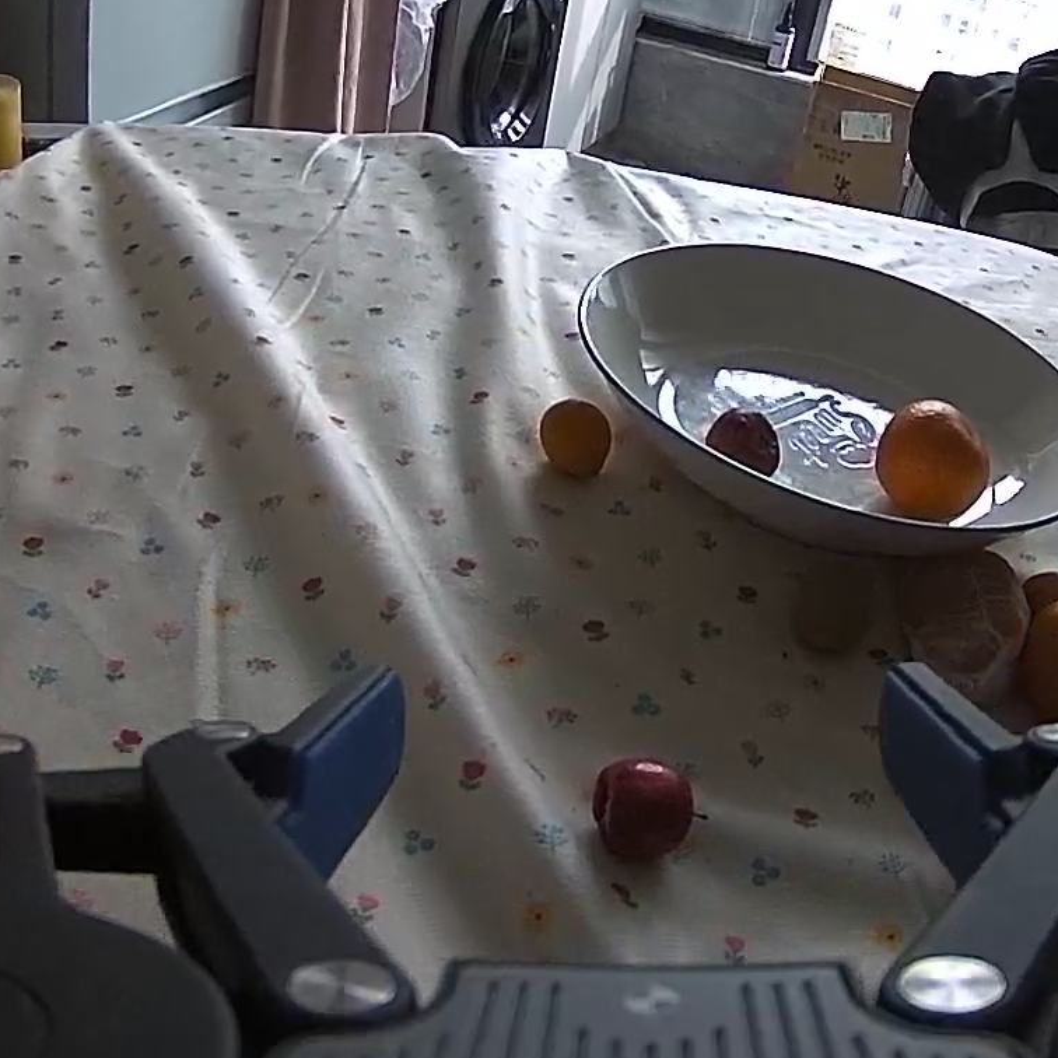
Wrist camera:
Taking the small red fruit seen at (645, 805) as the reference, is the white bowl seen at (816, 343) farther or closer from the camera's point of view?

Farther

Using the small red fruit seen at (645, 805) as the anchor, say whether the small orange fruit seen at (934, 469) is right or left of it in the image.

Right

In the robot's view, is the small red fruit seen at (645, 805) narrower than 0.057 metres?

Yep

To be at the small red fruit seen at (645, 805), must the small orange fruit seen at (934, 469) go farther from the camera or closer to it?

Closer

